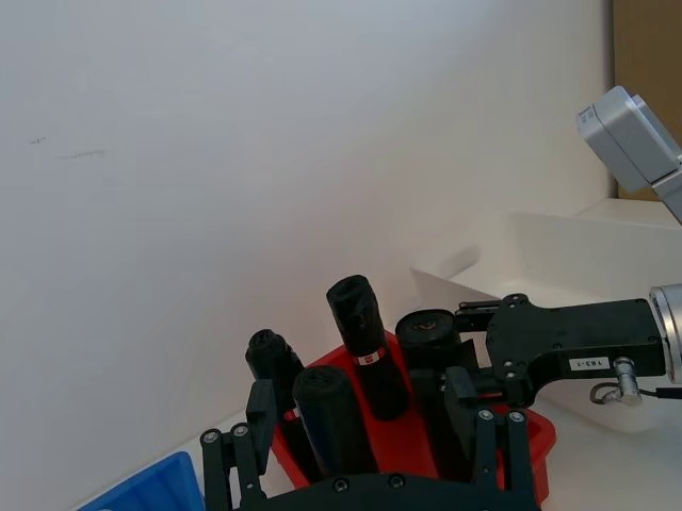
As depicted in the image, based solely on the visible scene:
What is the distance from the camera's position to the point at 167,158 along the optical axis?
44.6 centimetres

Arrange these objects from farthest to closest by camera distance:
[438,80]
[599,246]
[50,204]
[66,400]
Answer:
[438,80] > [599,246] > [66,400] > [50,204]

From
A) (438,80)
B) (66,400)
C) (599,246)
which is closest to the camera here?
(66,400)

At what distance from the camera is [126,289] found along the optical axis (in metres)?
0.448

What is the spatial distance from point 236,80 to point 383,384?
36.5 centimetres

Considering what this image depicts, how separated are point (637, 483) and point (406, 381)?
0.211 metres

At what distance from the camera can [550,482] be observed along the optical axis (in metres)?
0.345

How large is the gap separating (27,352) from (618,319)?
1.673ft

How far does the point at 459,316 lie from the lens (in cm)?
32.5

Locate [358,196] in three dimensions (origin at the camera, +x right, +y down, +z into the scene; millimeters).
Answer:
(21, -72, 565)

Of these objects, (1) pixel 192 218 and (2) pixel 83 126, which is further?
(1) pixel 192 218

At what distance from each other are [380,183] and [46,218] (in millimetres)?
387

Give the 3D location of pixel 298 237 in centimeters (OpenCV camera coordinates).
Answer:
(-5.6, -1.5, 53.5)

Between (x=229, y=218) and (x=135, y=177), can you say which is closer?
(x=135, y=177)

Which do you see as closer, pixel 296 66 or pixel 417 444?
pixel 417 444

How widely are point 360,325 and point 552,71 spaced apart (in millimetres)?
579

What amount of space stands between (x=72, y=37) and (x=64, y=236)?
0.189 m

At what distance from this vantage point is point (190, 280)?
0.479 meters

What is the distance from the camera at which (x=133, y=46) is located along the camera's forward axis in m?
0.414

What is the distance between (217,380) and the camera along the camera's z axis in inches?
20.33

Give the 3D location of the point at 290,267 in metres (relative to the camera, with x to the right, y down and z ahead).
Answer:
(-0.067, 0.023, 0.536)

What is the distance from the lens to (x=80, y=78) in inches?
15.70

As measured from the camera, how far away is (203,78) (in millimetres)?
449
